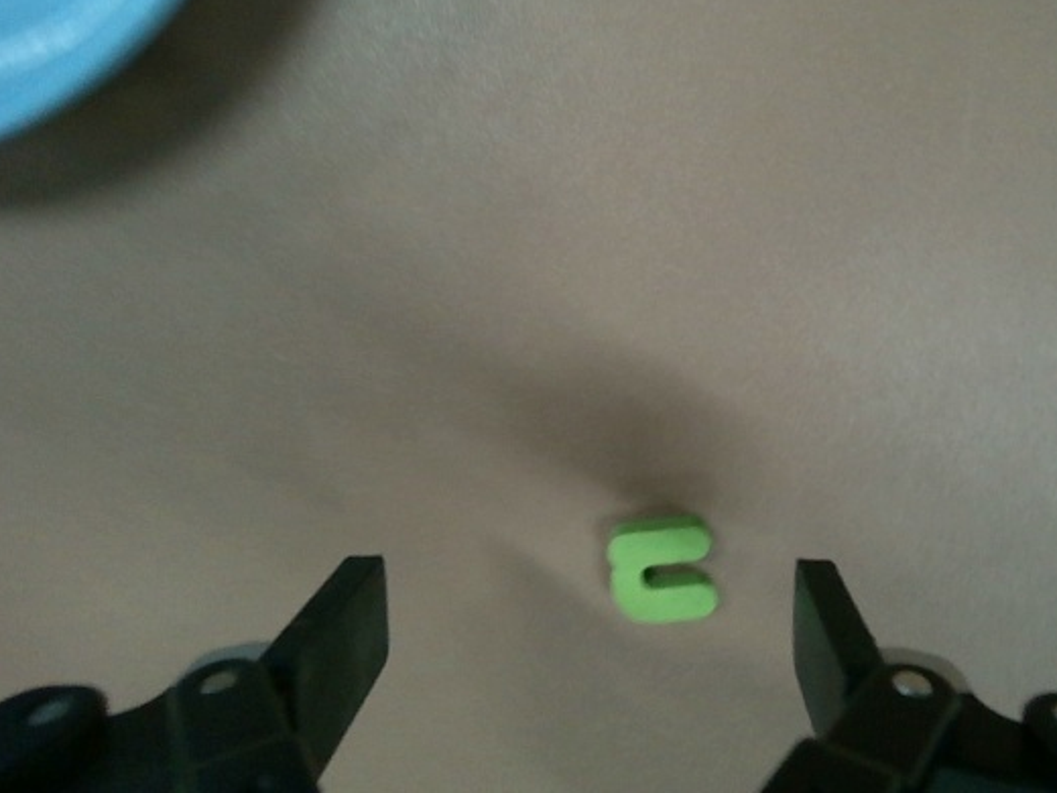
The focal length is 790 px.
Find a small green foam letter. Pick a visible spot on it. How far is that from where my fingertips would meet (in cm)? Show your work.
Where the fingertips would meet: at (589, 611), depth ≈ 16.4 cm
Small green foam letter: at (657, 588), depth ≈ 18.6 cm
Forward = object depth − fingertip depth = 18.6 − 16.4 = 2.2 cm
Right of the fingertips ≈ 1.5 cm
Down from the fingertips ≈ 0.3 cm
Straight-line distance = √(forward² + right² + down²) = √(2.2² + 1.5² + 0.3²) = 2.7 cm
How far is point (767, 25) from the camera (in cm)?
17.8
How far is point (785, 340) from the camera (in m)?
0.185
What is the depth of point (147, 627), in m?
0.197
